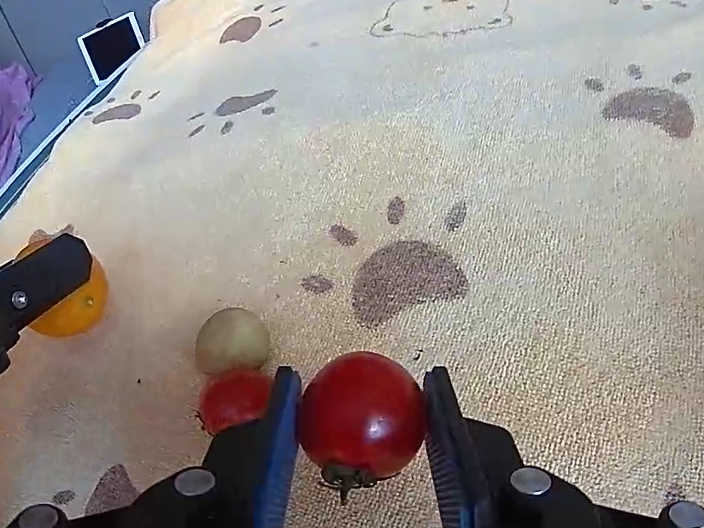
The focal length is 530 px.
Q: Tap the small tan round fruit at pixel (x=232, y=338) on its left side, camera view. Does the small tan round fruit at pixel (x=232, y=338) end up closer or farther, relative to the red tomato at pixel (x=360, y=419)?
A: closer
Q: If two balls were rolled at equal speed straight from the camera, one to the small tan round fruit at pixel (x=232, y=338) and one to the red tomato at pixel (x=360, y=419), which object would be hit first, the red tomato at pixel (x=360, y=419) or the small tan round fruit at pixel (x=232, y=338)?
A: the red tomato
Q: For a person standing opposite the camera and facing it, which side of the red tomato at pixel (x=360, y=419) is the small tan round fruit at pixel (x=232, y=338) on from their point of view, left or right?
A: right
